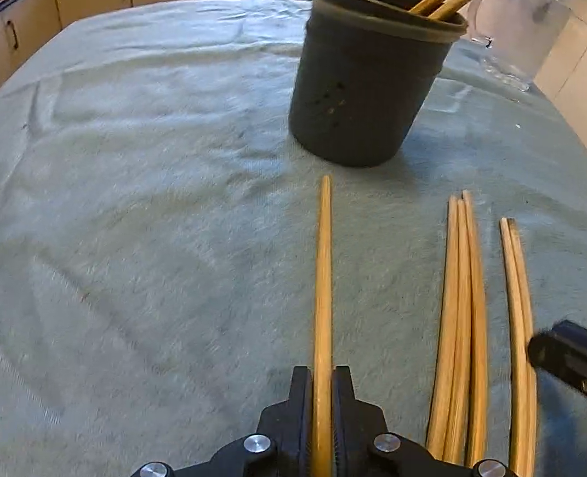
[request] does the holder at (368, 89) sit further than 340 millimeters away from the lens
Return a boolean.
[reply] False
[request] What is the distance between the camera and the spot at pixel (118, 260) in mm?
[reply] The photo places the spot at pixel (118, 260) at a depth of 135 millimeters.
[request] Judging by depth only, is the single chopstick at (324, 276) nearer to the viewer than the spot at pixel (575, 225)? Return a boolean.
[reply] True
